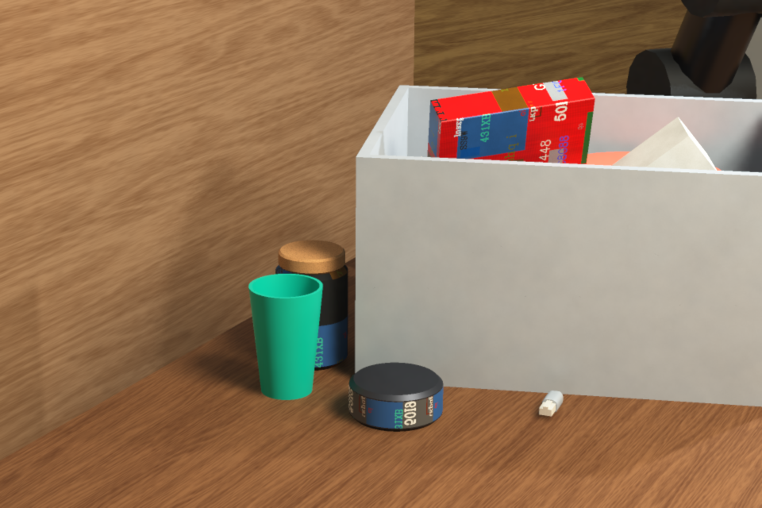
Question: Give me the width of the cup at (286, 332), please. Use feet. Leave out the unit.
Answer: 0.2

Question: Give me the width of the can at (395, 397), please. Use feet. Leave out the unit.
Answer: 0.3

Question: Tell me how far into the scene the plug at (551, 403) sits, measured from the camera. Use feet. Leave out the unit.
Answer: 5.1

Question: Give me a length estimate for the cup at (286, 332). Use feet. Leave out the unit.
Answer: 0.4

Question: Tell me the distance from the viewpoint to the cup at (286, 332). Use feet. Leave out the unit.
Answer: 5.1

